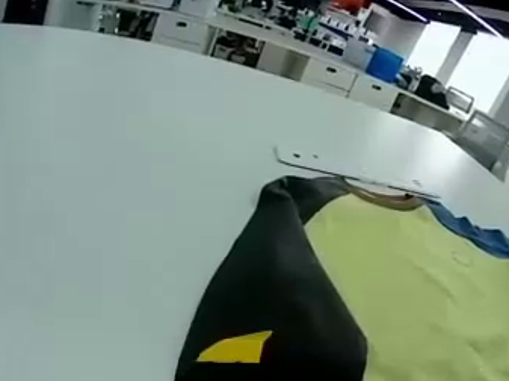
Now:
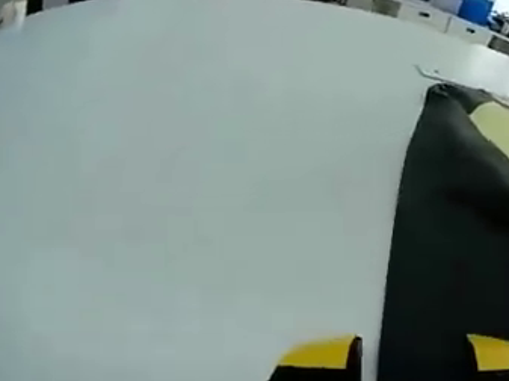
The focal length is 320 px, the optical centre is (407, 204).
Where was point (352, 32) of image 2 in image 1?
[223, 101]
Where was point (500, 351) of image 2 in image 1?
out of view
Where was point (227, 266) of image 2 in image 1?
out of view
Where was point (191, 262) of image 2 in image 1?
out of view
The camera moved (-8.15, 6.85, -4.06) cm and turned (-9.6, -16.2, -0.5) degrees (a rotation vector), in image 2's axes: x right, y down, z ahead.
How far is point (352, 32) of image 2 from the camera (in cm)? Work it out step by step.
Match in image 1: (223, 101)
Lens distortion: too large to triangulate
Estimated depth: about 57.5 cm
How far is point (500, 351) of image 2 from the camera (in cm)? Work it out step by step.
Match in image 1: out of view, so can't triangulate
Estimated depth: about 9.9 cm
